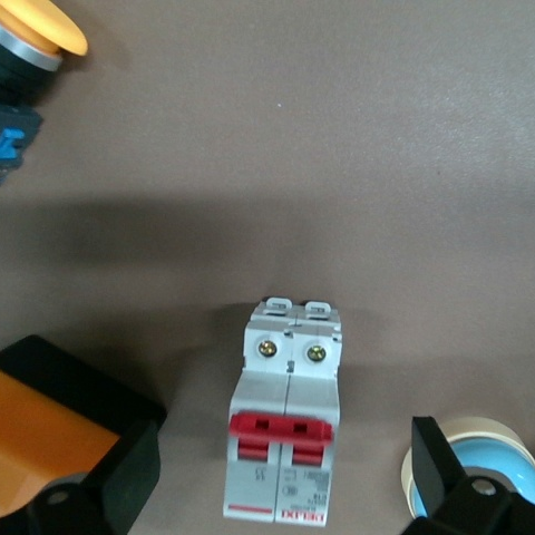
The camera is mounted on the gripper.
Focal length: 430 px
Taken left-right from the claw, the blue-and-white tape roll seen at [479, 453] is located 8.3 cm right.
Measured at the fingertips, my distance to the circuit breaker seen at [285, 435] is 3.6 cm.
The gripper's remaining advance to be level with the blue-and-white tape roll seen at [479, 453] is 1.8 cm.
